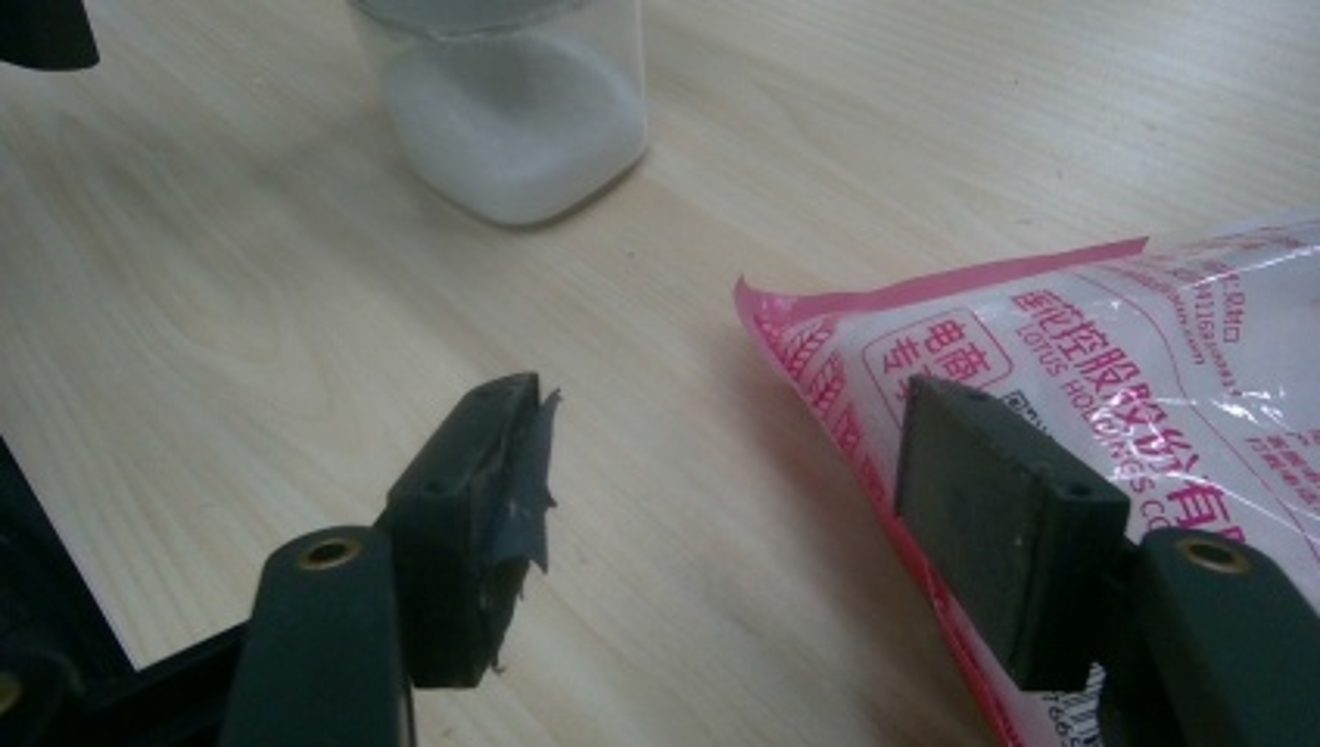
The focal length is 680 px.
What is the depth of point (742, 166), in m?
0.24
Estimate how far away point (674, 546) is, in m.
0.16
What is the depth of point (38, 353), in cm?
20.4
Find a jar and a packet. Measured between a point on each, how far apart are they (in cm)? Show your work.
Jar: pixel (512, 73), depth ≈ 17.7 cm
Packet: pixel (1147, 350), depth ≈ 12.4 cm
Gap in the image plane ≈ 14.9 cm
Depth gap = 17.7 − 12.4 = 5.3 cm
Distance = √(gap in the image plane² + depth gap²) = √(14.9² + 5.3²) = 15.8 cm
